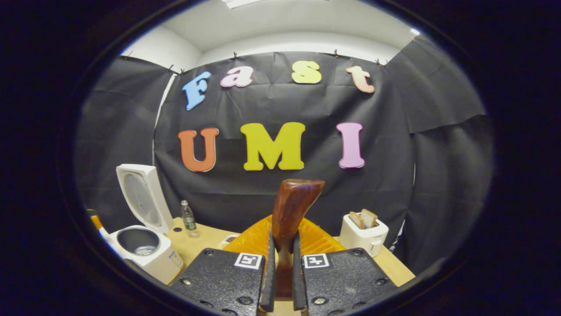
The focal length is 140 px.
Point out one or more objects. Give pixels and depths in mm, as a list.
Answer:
- dark brown wooden spoon (291, 210): 88 mm

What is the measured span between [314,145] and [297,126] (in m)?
0.158

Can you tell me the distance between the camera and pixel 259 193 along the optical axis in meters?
0.814

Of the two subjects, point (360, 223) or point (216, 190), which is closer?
point (360, 223)

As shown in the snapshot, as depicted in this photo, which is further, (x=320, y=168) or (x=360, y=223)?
(x=320, y=168)

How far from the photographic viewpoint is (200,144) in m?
0.779

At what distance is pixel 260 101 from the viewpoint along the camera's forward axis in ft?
2.636

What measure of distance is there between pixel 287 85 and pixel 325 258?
3.185ft

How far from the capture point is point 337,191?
757 millimetres

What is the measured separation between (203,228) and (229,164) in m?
0.466

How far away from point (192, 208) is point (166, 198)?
0.805 ft

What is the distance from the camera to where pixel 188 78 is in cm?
73.9

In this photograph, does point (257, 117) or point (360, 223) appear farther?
point (257, 117)

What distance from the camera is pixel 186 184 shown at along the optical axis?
0.768 m

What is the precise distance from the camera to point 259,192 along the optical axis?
814mm

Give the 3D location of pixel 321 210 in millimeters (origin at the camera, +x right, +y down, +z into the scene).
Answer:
(234, 333, 762)

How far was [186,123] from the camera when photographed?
0.757 meters

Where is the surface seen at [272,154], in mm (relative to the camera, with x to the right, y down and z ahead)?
(-52, -39, 800)
